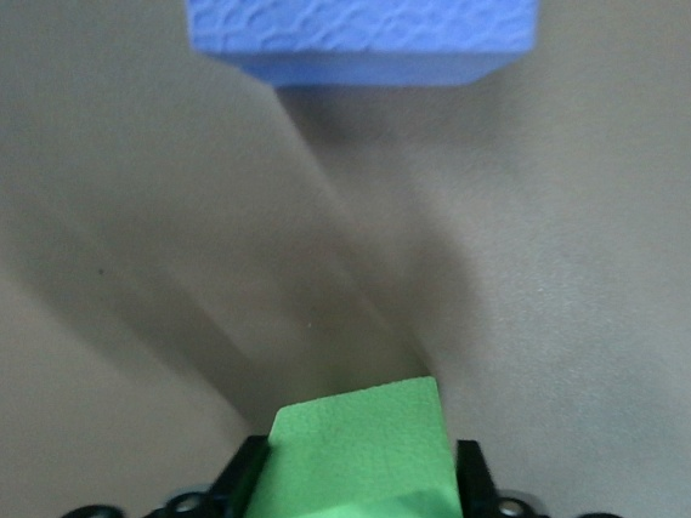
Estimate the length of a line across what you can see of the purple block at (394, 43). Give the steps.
Actual span ≈ 5.9 cm
Opposite edges: (192, 43), (533, 43)
Span in the image = 533 - 192 = 341 px
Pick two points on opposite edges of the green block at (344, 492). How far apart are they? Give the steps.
Actual span ≈ 5.7 cm
Opposite edges: (249, 507), (455, 475)
Span in the image = √((455 - 249)² + (507 - 475)²) = 208 px
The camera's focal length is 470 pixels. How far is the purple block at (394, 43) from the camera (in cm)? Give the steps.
Depth = focal length × actual span / span in the image = 470 × 5.9 / 341 = 8.1 cm
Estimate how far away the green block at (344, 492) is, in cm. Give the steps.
Depth = focal length × actual span / span in the image = 470 × 5.7 / 208 = 12.9 cm
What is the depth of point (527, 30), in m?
0.080
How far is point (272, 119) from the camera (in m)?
0.143
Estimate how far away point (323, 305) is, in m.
0.164
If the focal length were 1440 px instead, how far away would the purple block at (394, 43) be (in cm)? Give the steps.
Depth = focal length × actual span / span in the image = 1440 × 5.9 / 341 = 24.9 cm
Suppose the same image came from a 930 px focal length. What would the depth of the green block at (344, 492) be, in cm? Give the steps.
Depth = focal length × actual span / span in the image = 930 × 5.7 / 208 = 25.5 cm
